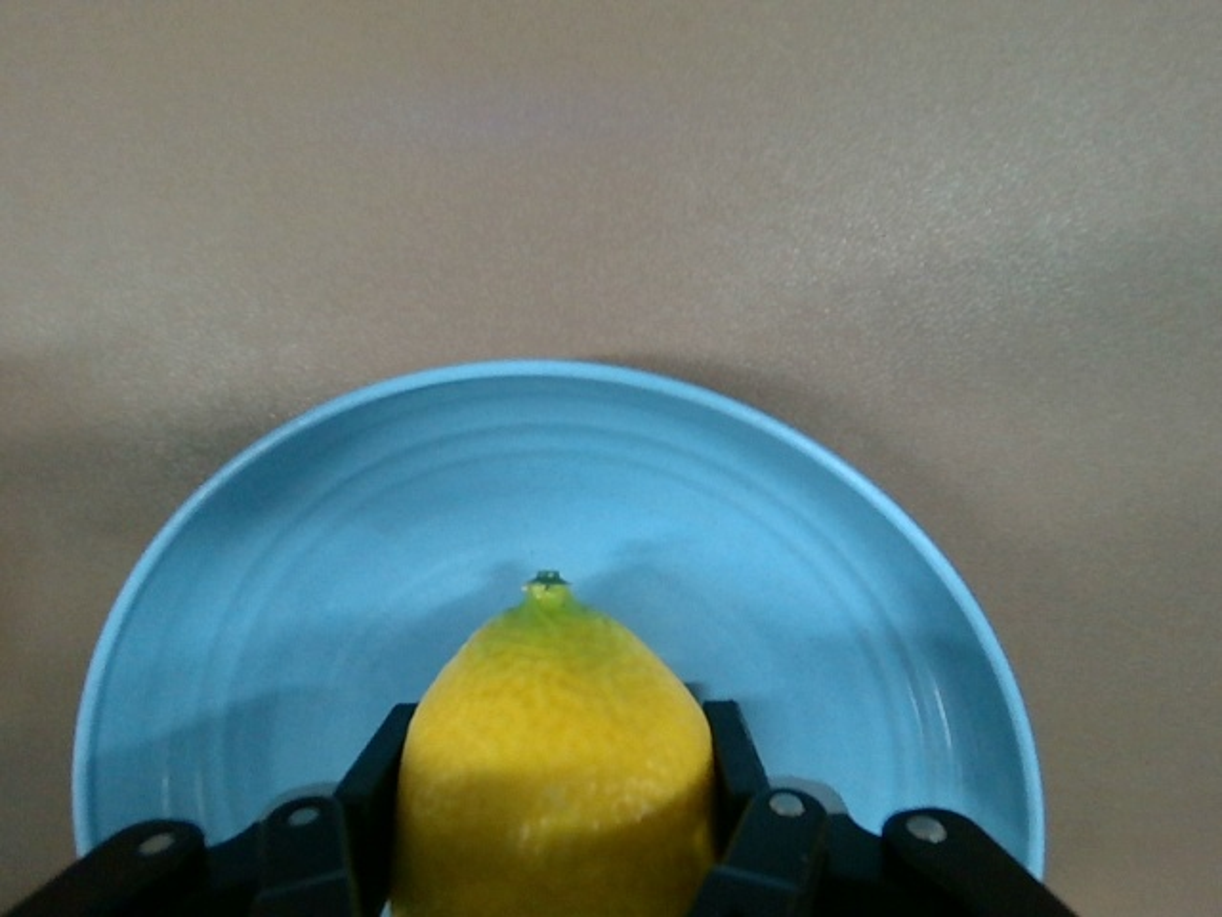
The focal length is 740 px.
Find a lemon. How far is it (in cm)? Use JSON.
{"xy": [558, 765], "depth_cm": 11.3}
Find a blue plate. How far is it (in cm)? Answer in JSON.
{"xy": [298, 602], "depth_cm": 16.2}
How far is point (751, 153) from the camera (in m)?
0.153
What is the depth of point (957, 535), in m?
0.161
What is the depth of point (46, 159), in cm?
16.4
